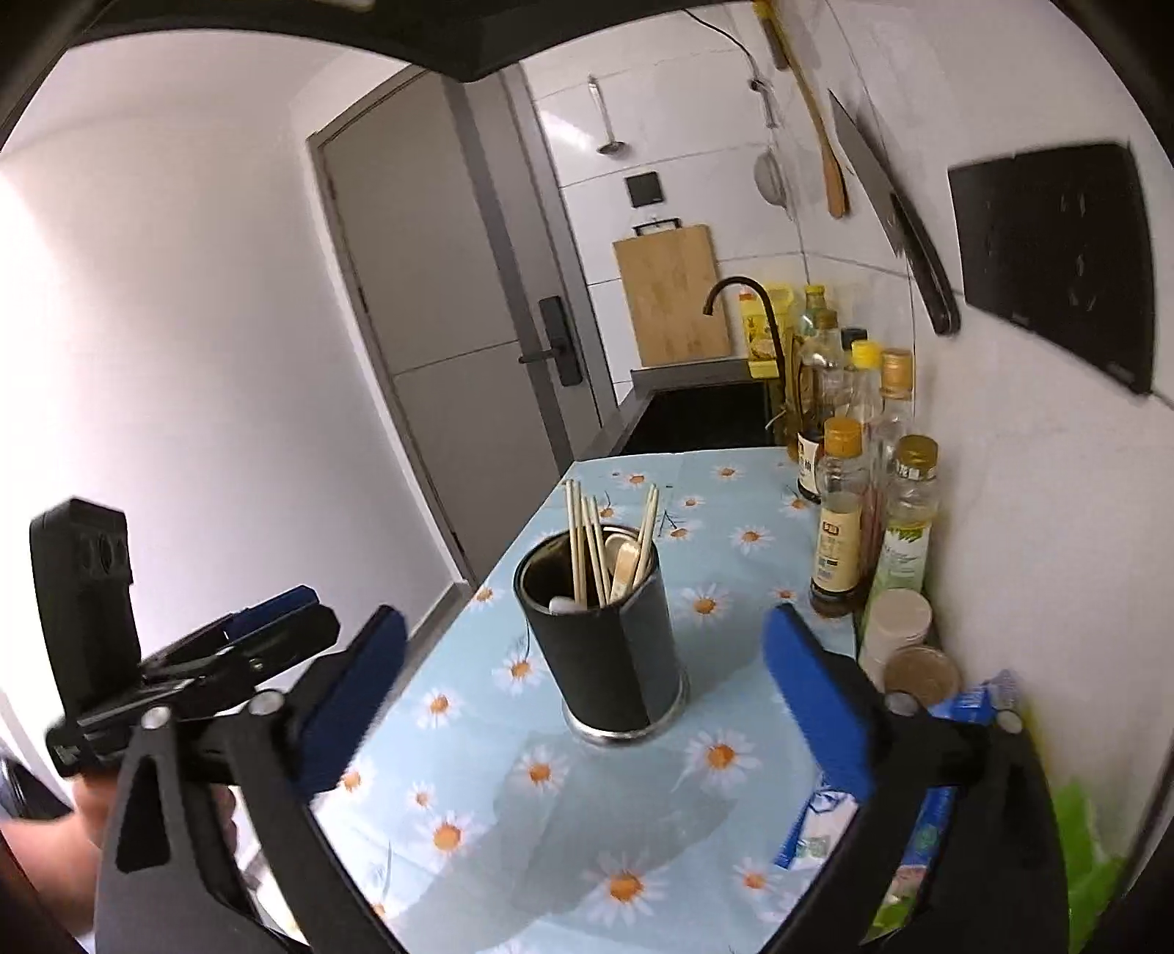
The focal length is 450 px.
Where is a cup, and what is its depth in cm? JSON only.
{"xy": [613, 660], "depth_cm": 29.8}
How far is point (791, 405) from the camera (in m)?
0.639
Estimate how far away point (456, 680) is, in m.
0.456
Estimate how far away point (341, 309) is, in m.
1.476
